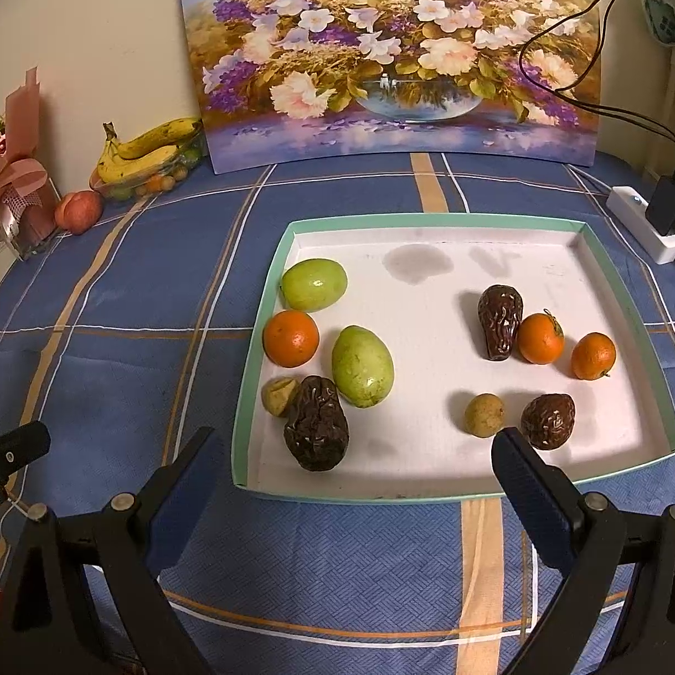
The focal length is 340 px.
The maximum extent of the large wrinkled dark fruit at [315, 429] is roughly 5.6 centimeters.
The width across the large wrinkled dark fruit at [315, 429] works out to 3.6 centimeters.
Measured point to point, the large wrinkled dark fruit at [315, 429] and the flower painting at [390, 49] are 44.3 centimeters apart.
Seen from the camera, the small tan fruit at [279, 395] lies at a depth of 20.4 centimeters.
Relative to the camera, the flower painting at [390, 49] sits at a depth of 31.7 centimeters.
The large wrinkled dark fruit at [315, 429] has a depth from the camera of 18.0 centimeters.
